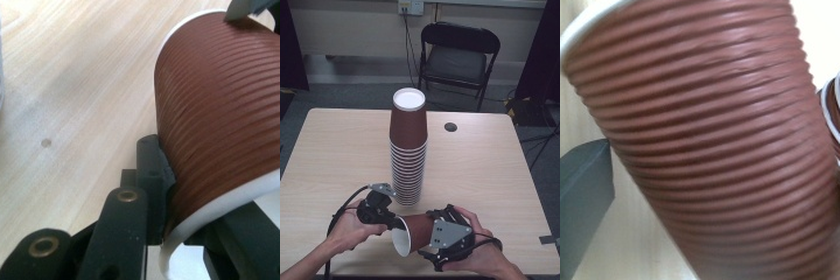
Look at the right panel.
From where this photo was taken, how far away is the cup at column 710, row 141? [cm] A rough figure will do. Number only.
8
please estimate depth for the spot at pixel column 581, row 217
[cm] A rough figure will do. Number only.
8
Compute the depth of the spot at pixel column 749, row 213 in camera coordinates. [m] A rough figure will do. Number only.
0.08
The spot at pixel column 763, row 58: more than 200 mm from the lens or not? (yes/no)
no
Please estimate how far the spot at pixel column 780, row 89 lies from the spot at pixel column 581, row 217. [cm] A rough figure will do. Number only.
6
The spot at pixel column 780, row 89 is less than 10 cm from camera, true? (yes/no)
yes
